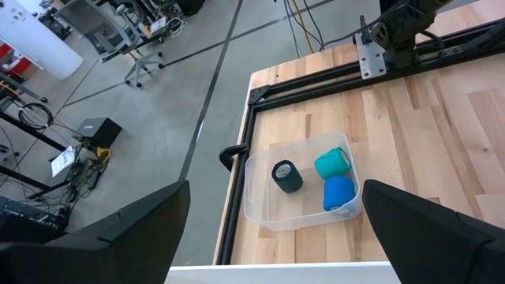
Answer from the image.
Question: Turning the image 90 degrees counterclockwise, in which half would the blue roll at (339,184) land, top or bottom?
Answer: top

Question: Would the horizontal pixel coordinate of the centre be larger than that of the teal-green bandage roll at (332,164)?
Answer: no

